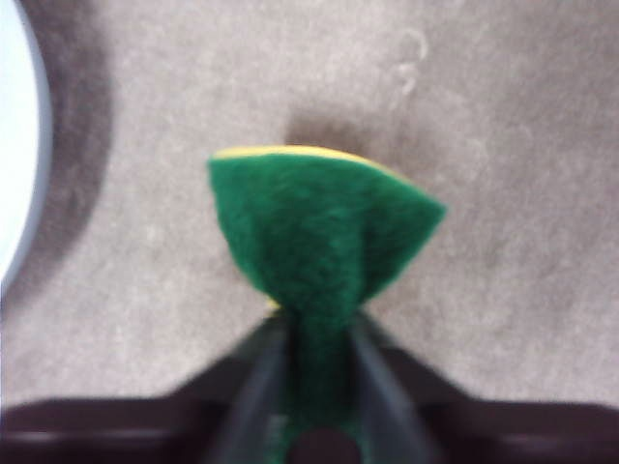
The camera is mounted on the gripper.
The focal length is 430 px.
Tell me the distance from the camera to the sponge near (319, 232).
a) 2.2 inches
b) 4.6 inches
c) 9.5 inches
b) 4.6 inches

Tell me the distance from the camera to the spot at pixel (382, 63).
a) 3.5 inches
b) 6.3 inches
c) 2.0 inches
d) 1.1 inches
b) 6.3 inches

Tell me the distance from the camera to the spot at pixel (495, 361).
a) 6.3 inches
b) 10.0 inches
a) 6.3 inches

